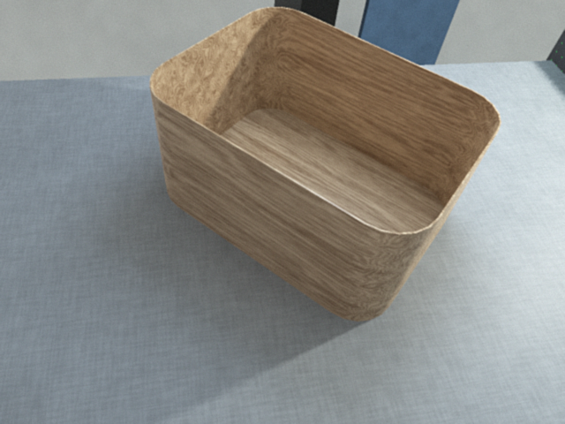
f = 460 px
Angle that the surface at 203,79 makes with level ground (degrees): 90
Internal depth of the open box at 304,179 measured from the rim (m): 0.153
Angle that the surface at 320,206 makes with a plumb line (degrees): 0
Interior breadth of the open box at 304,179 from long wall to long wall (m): 0.227
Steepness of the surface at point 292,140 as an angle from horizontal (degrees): 0
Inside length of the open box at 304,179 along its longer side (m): 0.307
